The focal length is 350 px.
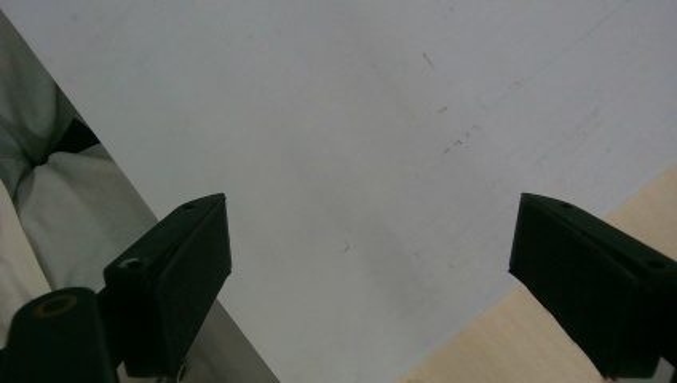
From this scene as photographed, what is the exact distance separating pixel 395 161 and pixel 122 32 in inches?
8.97

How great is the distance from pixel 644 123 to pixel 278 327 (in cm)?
32.0

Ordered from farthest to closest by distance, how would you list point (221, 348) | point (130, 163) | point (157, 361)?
1. point (221, 348)
2. point (130, 163)
3. point (157, 361)

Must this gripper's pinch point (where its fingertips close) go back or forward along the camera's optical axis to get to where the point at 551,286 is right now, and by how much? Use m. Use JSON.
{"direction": "back", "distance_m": 0.030}

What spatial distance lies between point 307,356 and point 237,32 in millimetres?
248

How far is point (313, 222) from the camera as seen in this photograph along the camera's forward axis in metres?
0.259

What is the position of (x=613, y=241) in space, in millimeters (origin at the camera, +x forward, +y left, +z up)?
(70, -56, -10)

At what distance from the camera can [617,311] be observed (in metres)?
0.065

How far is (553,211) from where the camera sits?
82 mm

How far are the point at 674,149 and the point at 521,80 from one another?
0.426 ft

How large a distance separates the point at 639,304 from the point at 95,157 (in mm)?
468

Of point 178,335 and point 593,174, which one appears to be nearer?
point 178,335

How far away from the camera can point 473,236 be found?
0.261 metres

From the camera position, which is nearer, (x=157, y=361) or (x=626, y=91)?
(x=157, y=361)

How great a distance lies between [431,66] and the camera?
26.4 centimetres

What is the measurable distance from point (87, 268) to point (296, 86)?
0.309 m

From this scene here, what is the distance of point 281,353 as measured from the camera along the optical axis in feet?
0.837

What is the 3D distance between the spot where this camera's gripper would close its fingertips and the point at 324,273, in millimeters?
156

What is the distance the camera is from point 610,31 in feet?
0.881

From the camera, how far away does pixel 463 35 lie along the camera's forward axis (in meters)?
0.266

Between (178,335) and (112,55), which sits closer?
(178,335)

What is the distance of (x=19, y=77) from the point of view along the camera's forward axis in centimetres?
41.2

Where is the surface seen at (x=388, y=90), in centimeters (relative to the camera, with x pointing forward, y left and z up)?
(26.3, -3.9, 7.7)

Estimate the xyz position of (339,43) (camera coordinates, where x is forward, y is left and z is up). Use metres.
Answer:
(0.263, -0.001, 0.112)

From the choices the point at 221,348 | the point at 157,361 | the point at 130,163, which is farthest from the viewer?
the point at 221,348

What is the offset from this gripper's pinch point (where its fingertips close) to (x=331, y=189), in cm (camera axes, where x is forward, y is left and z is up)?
(14.7, 1.4, 0.8)

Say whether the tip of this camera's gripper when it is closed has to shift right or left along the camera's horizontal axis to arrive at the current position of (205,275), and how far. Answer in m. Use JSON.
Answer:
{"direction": "left", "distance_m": 0.040}
